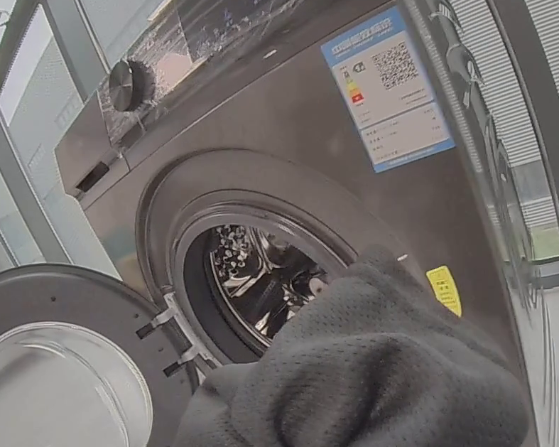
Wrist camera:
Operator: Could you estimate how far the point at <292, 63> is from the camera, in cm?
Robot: 28.7
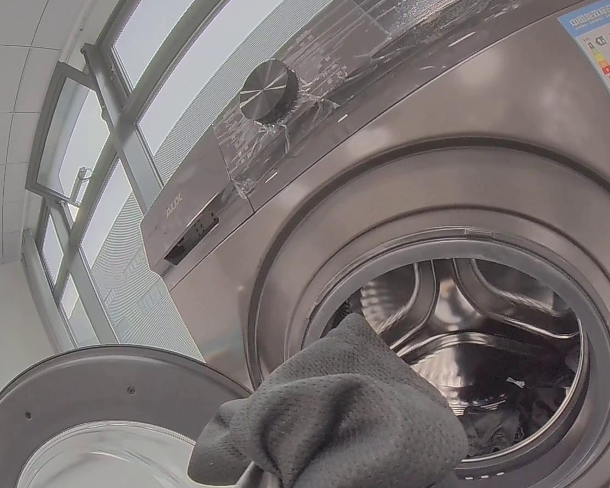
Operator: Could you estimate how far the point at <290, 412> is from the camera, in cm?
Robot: 6.8
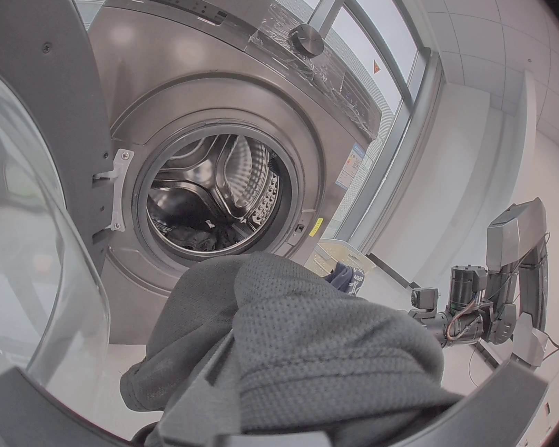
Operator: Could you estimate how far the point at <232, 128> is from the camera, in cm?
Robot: 24.3
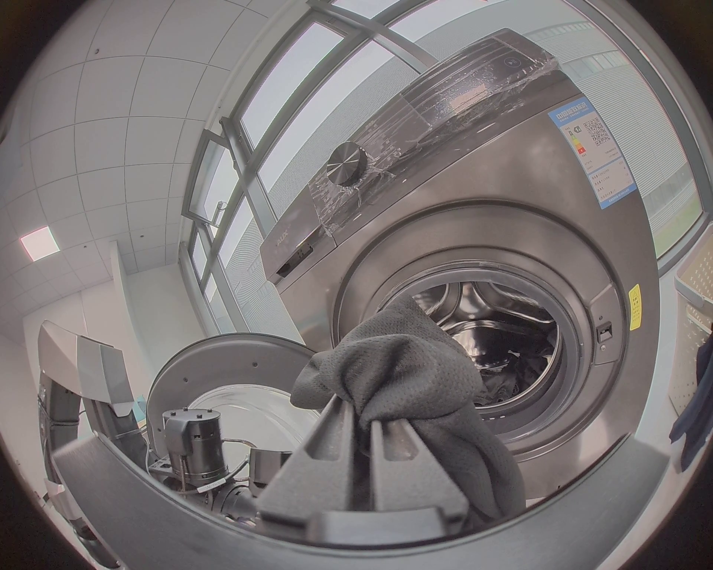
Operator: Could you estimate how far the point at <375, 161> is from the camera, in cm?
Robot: 20.6
